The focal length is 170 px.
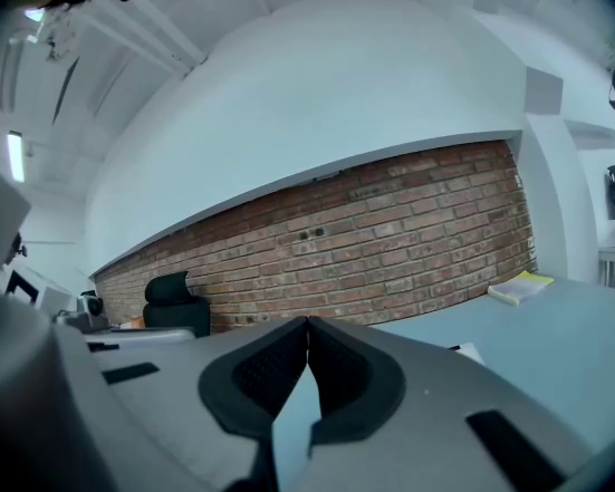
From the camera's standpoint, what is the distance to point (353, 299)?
2.243 ft

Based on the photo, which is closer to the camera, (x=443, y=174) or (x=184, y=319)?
(x=443, y=174)

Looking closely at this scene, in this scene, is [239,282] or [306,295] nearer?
[306,295]

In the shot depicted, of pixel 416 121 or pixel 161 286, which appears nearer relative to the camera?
pixel 416 121

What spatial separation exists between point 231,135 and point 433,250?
1042mm

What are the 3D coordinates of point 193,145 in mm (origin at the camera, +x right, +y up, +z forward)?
(-650, 560, 759)

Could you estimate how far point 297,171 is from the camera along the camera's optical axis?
1.949 ft

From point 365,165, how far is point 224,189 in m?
0.63

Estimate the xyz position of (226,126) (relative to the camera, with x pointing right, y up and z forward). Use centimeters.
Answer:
(-41.7, 59.8, 69.0)

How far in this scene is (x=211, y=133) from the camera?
28.28 inches

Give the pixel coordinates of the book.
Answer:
[522, 286]

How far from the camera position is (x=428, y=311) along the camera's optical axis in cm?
59.3

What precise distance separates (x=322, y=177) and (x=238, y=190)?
1.210ft

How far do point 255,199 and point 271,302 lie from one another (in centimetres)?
51.9

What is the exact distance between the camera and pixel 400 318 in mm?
628

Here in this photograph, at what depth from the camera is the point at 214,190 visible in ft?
2.33

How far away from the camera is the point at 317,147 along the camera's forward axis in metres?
0.57

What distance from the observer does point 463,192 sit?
53.4 centimetres
